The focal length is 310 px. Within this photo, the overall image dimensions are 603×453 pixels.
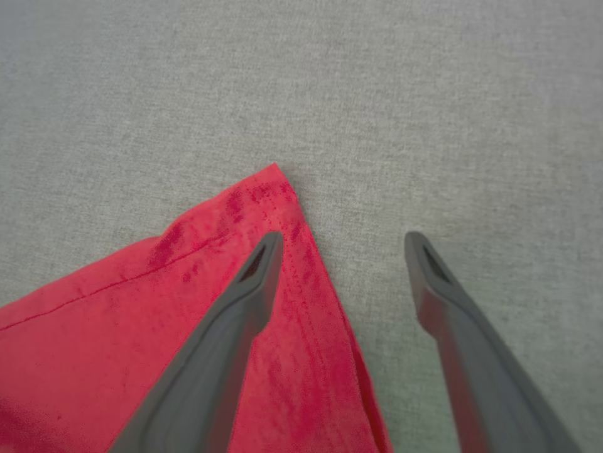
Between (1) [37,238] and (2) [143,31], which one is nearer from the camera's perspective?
(1) [37,238]

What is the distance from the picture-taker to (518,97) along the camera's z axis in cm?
13.7

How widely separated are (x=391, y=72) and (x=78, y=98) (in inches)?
7.47

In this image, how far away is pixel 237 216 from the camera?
0.147m

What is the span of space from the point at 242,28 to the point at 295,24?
0.033 m

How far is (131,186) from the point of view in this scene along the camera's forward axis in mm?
169

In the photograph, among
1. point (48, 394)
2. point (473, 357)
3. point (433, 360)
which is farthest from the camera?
point (48, 394)

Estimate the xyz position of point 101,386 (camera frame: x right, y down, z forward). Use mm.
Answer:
(-88, 71, 144)

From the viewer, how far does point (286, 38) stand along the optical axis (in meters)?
0.180

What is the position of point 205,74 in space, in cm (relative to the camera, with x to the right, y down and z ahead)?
(-5.6, -8.9, 18.3)

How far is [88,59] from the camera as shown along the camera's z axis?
212 millimetres

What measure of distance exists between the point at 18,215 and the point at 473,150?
24.4 cm

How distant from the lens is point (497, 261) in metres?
0.120

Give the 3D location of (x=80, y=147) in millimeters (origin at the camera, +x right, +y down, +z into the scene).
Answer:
(-126, -45, 186)

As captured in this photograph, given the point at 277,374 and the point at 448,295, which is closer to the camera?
the point at 448,295

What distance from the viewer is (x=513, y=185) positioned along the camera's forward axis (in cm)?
12.6

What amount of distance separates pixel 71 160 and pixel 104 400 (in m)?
0.128

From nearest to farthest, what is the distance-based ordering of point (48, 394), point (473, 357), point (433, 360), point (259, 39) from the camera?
point (473, 357) → point (433, 360) → point (48, 394) → point (259, 39)

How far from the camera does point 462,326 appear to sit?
0.067 m

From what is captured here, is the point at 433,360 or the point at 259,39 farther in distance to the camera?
the point at 259,39

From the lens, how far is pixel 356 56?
165mm

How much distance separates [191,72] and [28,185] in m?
0.113

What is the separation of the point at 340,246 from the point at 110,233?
0.380ft
